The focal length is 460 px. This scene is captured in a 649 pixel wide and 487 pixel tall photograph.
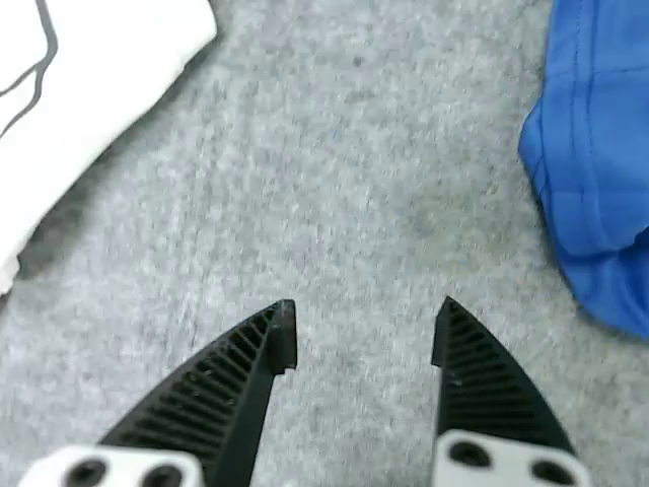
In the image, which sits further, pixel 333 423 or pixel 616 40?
pixel 333 423

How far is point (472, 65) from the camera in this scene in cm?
18.2

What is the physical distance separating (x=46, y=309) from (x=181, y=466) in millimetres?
160

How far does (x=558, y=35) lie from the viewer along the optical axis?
176 mm

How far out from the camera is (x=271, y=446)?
208 millimetres

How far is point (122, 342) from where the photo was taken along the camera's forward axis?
201 mm

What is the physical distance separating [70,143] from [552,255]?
0.635ft

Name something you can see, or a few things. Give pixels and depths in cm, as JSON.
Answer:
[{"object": "white shirt", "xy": [102, 71], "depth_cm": 17.2}]

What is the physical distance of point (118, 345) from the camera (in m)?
0.201

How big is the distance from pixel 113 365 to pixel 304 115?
0.136m

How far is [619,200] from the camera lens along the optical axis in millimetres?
171

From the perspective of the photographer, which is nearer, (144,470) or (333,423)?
(144,470)

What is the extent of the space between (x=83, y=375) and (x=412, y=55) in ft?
0.636

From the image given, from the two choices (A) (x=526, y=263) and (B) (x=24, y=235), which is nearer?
(B) (x=24, y=235)

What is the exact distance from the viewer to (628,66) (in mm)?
167

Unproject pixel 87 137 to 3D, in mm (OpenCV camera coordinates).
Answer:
(-80, -36, 164)

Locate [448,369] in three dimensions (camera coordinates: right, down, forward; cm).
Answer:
(2.9, 2.8, 9.8)

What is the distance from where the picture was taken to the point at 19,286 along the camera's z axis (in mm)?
198
